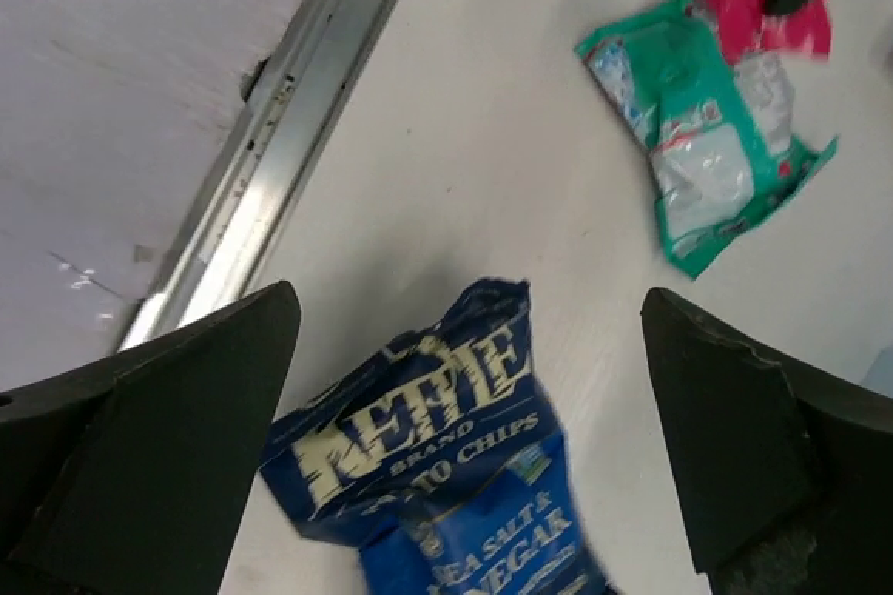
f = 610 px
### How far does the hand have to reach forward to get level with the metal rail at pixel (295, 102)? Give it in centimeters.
17.2

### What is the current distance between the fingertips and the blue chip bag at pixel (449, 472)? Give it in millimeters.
160

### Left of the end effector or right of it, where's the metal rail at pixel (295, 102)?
left

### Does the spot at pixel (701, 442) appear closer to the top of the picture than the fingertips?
no

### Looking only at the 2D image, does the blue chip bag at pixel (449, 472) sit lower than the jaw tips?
yes

